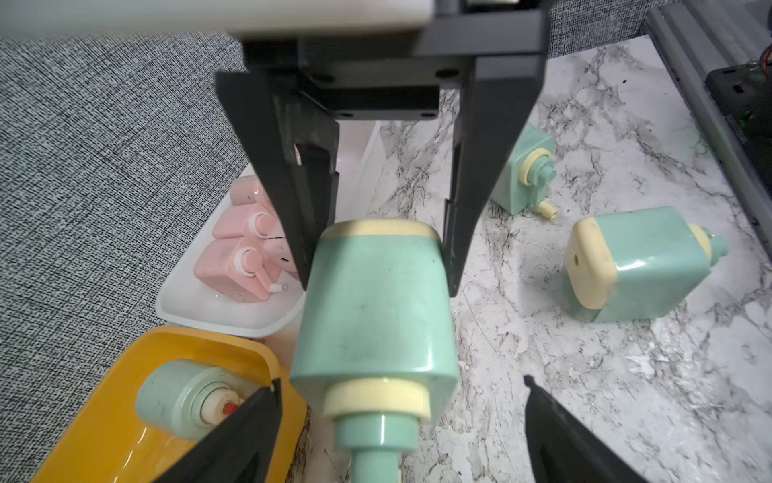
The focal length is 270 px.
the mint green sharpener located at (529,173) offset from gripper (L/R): right 13cm
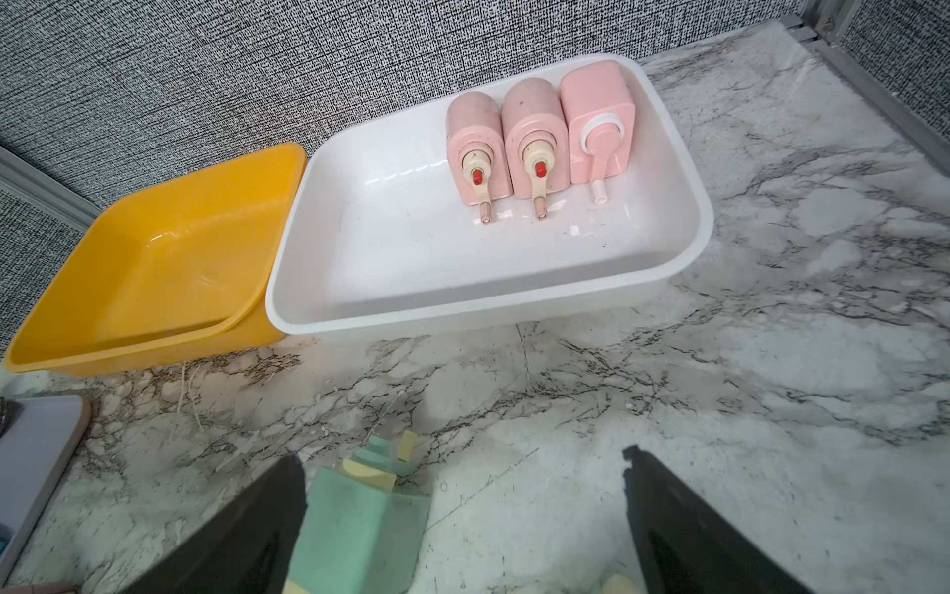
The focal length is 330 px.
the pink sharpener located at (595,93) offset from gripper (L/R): right 11cm
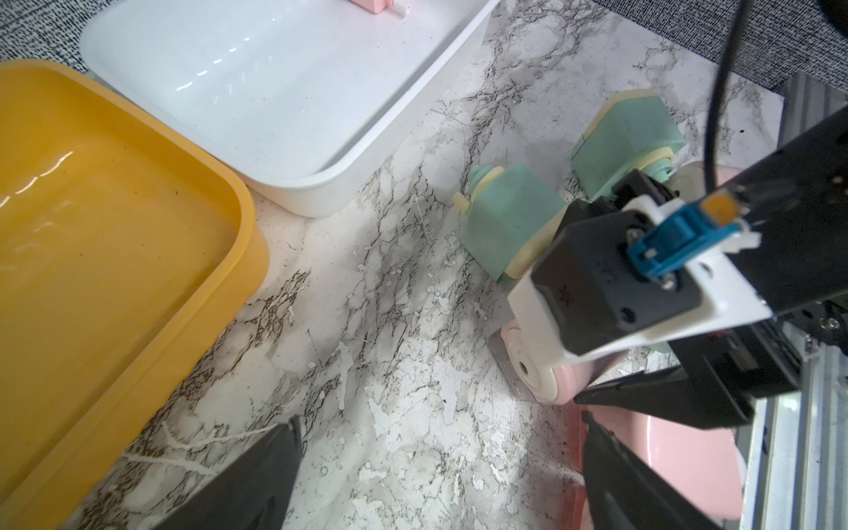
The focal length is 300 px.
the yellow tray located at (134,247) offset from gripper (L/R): left 24cm
